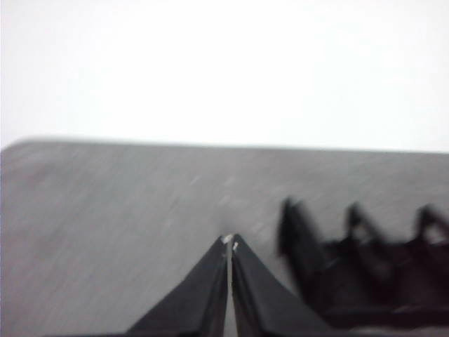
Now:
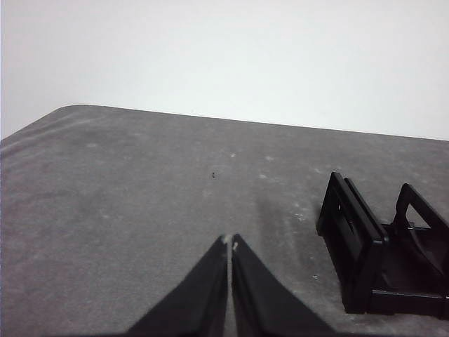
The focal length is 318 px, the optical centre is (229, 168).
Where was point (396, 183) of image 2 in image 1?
[348, 198]
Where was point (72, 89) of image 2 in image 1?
[24, 122]
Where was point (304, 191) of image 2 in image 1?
[264, 212]
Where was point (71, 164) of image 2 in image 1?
[25, 204]
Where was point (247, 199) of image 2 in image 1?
[209, 226]
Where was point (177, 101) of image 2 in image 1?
[136, 129]
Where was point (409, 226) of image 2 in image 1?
[358, 243]
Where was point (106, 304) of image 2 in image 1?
out of view
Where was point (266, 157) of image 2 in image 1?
[226, 180]
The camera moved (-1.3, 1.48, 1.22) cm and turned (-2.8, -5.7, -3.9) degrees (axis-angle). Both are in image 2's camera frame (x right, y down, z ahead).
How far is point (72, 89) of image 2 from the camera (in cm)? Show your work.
Match in image 1: (24, 122)
Lens distortion: small
Without the rotation = (24, 122) rotated by (2.8, 5.7, 3.9) degrees = (68, 97)
Disparity in y = 97 - 89 = 8 px, too small to triangulate
Depth ~ 70.0 cm
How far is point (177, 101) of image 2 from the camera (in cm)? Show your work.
Match in image 1: (136, 129)
Lens distortion: small
Without the rotation = (136, 129) rotated by (2.8, 5.7, 3.9) degrees = (172, 109)
Disparity in y = 109 - 101 = 8 px, too small to triangulate
Depth ~ 70.3 cm
